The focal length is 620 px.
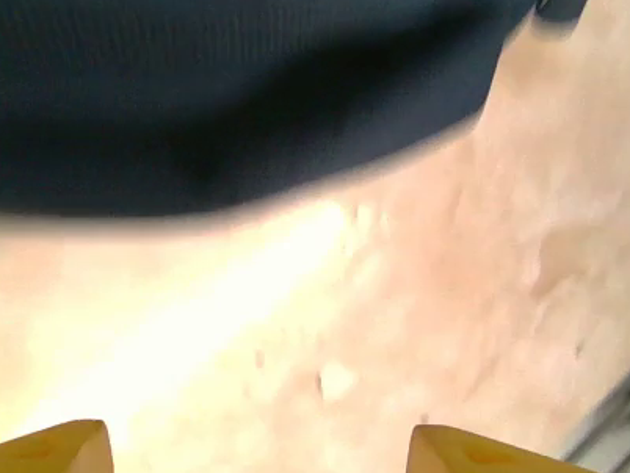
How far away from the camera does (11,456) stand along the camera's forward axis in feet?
0.246

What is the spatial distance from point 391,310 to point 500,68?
9.7 cm

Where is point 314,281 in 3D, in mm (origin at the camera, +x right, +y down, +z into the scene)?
(-1, 15, 204)

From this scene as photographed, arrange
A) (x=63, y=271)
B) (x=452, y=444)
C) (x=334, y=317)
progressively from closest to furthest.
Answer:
1. (x=452, y=444)
2. (x=63, y=271)
3. (x=334, y=317)

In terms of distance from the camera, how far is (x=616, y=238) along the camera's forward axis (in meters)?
0.277

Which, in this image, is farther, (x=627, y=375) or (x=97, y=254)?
(x=627, y=375)

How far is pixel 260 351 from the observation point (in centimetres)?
19.8

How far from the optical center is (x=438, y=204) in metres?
0.225

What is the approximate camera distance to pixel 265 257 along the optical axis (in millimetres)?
194

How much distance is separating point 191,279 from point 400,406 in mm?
97

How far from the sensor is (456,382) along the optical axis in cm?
24.4

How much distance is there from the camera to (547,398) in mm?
271

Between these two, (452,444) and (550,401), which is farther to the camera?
(550,401)

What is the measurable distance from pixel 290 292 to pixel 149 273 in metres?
0.047

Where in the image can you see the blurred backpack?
[155, 21]

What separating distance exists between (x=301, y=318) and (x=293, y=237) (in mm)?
28

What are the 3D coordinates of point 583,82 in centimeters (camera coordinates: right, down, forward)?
(10.5, -6.1, 25.2)

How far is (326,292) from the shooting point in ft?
0.679
